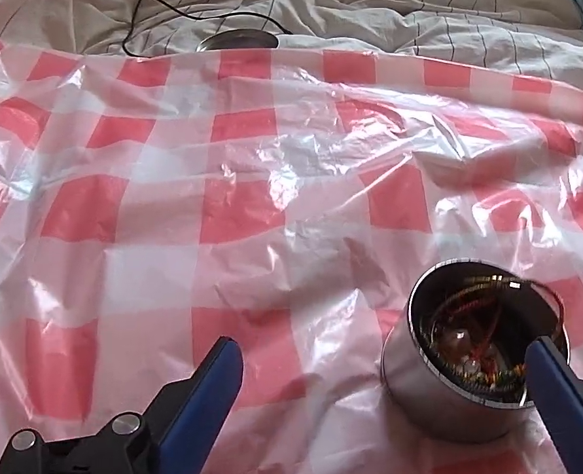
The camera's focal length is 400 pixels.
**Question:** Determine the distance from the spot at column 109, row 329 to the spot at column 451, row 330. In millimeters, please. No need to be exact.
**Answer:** around 196 mm

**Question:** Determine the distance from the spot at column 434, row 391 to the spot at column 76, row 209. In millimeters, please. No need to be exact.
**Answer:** around 246 mm

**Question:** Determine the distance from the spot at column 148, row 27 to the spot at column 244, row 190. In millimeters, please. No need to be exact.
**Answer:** around 379 mm

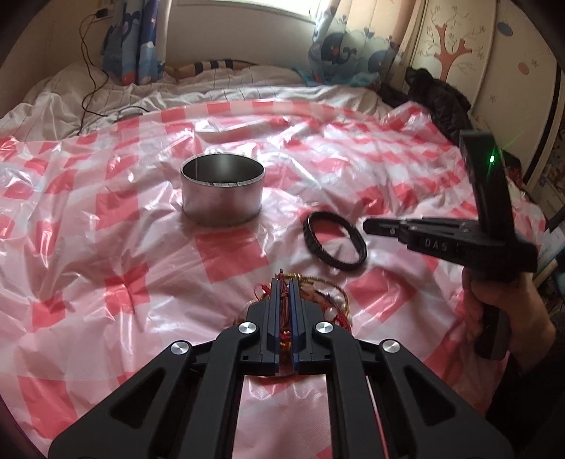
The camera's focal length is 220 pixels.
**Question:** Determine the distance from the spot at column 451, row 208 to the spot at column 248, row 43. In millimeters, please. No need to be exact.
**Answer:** around 1088 mm

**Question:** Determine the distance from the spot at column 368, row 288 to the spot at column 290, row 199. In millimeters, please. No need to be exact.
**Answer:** around 151 mm

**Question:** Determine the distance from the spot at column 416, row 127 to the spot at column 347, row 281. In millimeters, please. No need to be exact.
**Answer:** around 779 mm

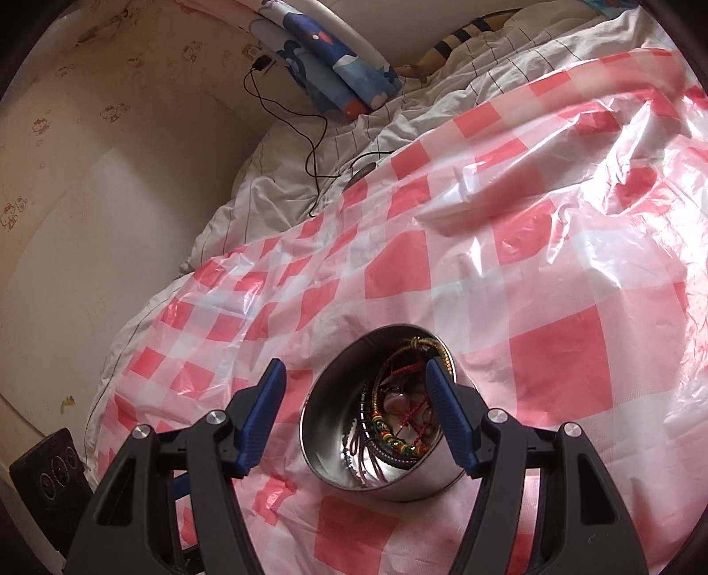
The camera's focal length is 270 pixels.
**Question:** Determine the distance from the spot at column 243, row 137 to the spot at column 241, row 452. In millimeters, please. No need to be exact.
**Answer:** around 1152 mm

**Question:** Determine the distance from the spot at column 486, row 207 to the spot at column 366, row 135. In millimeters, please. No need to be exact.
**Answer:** around 485 mm

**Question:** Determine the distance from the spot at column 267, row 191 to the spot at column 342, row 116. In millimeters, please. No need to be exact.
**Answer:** around 292 mm

